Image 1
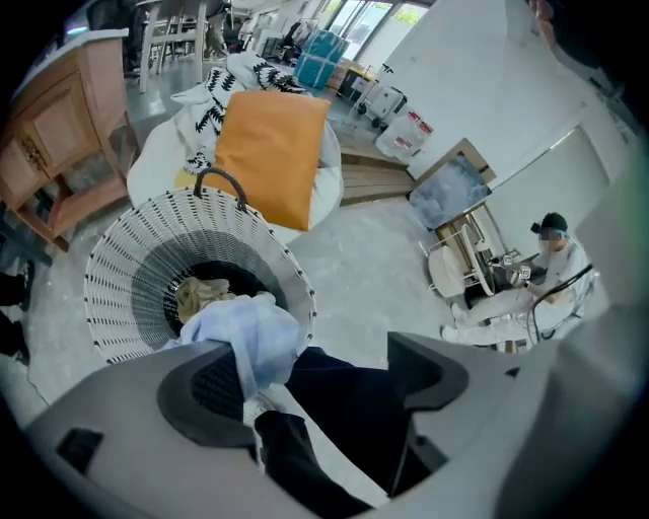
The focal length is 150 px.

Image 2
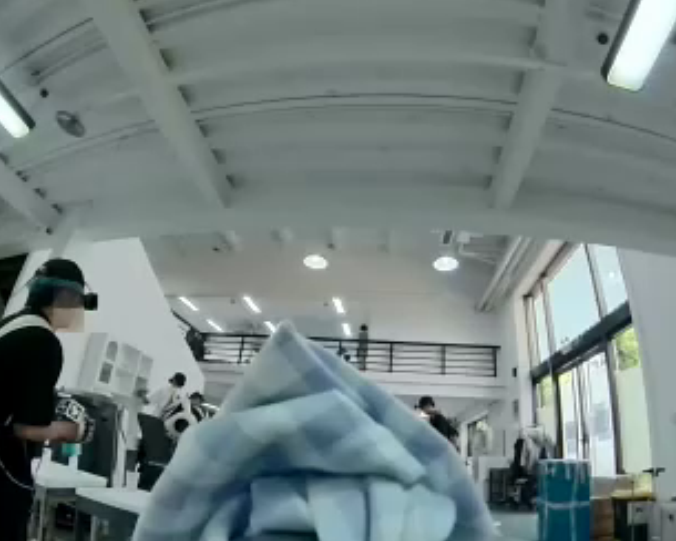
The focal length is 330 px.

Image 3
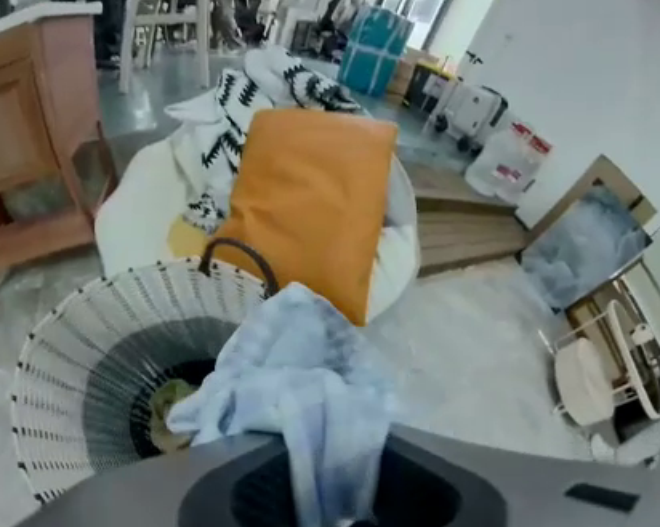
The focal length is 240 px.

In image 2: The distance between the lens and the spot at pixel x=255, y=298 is 793.3 centimetres.
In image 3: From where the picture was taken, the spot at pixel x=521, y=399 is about 82.2 centimetres away.
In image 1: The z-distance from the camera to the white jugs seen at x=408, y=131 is 122.9 centimetres.
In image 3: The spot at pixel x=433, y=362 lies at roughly 83.8 centimetres from the camera.
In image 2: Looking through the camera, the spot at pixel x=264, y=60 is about 167.9 centimetres away.
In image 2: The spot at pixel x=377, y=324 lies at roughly 768.7 centimetres from the camera.
